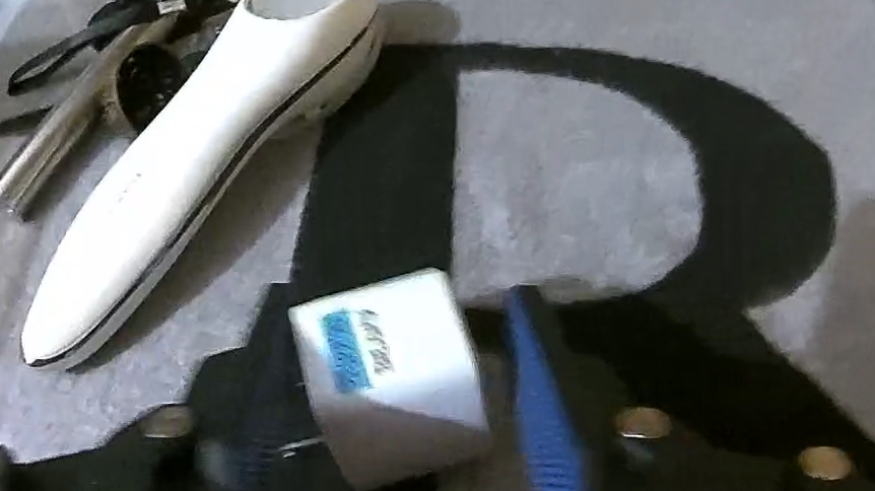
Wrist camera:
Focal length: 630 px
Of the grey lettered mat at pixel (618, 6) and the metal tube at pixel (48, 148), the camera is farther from the grey lettered mat.
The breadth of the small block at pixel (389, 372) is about 1.3 inches.
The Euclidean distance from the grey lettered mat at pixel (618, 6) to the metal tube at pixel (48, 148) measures 8.1 inches.
